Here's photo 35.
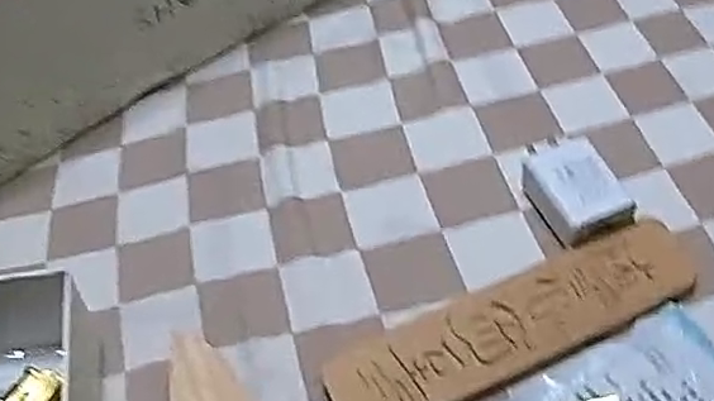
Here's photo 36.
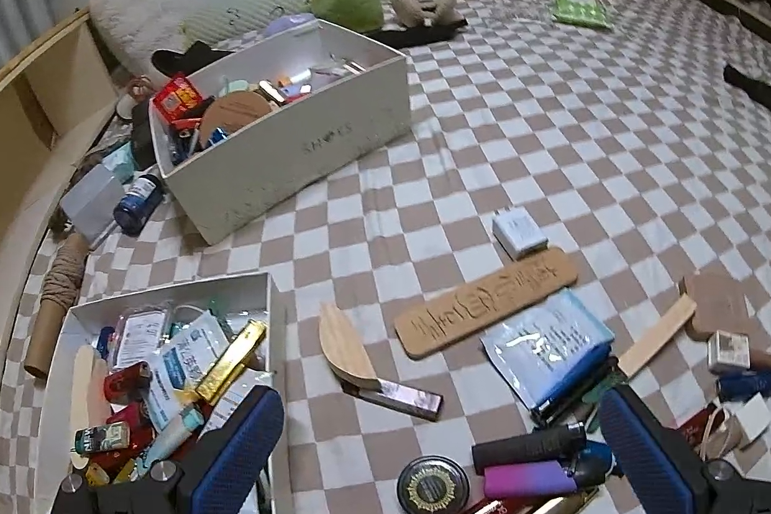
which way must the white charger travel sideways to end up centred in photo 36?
left

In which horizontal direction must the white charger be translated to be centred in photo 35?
left

